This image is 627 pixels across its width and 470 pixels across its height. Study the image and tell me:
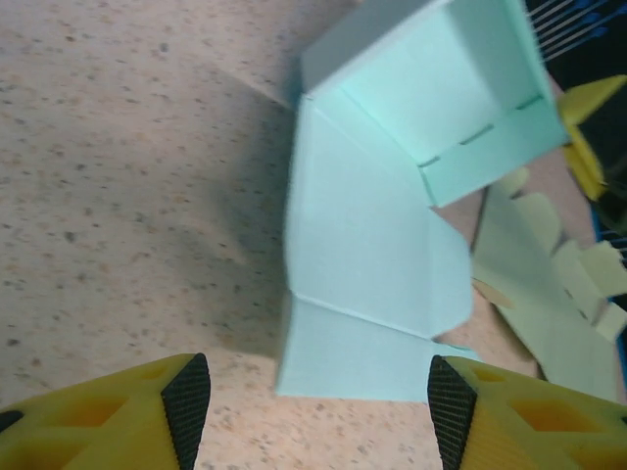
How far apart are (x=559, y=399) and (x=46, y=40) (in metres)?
0.206

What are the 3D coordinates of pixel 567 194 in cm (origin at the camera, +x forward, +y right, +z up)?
(58.4, 39.3, 6.2)

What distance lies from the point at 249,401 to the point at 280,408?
1.8 centimetres

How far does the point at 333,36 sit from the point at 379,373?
7.35 inches

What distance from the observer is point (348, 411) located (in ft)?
0.684

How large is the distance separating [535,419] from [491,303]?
30.2 centimetres

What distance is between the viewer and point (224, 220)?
187 millimetres

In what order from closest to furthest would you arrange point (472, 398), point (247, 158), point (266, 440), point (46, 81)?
1. point (472, 398)
2. point (46, 81)
3. point (266, 440)
4. point (247, 158)

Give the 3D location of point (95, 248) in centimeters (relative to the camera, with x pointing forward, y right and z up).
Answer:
(14.7, -8.5, -0.5)

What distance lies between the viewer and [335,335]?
0.620 feet

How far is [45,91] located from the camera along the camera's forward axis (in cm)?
14.9

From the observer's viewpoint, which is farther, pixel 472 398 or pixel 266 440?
pixel 266 440

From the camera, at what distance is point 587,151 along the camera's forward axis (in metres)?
0.222

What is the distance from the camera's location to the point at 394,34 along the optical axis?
17.6 cm

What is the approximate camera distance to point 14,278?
12.9cm

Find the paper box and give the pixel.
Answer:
(372, 255)

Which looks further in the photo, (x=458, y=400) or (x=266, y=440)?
(x=266, y=440)

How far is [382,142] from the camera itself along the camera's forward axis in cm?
27.0
